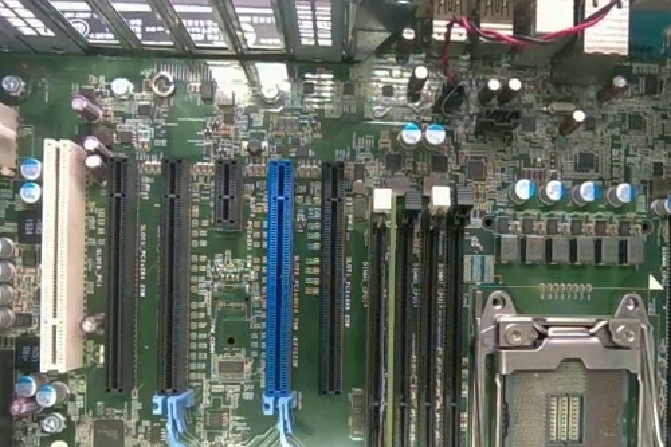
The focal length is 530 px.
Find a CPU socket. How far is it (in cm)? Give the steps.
Pixel: (566, 436)
Edge pixels: (470, 416), (659, 416)
Span in pixels = 659 - 470 = 189 px
Physical span: about 7.8 cm
Distance = focal length * physical span / span in pixels = 530 * 7.8 / 189 = 21.9 cm
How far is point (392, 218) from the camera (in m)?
0.200
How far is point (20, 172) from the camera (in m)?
0.205
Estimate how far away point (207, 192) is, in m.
0.210
